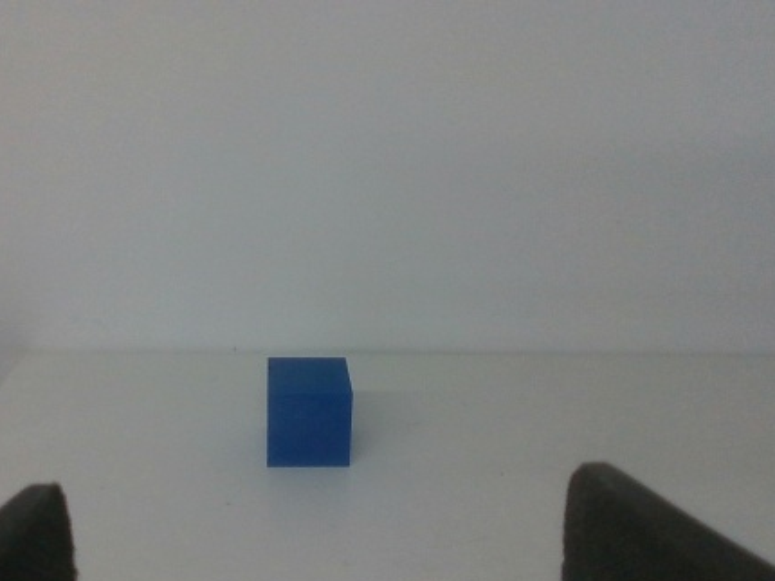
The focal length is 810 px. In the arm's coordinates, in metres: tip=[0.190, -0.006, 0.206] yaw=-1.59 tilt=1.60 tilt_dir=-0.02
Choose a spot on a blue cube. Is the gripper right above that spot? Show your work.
Blue cube: at (312, 414)
Spot straight below the gripper: below the image
Error right in the image ≈ 0.004 m
Error up in the image ≈ 0.330 m
Image right, in the arm's axes = (cos(yaw), sin(yaw)) = (cos(-1.59), sin(-1.59)) = (-0.019, -1.000)
Image up, in the arm's axes = (-sin(yaw), cos(yaw)) = (1.000, -0.019)
Move = error right * image right + error up * image up = 0.004 * (-0.019, -1.000) + 0.330 * (1.000, -0.019) = (0.330, -0.010) m
Goal = tip + move = (0.190, -0.006) + (0.330, -0.010) = (0.520, -0.016) m
Length of the move = sqrt(0.330^2 + (-0.010)^2) = 0.330 m
Lined up (within 0.02 m)? 0.330 >= 0.02, so no
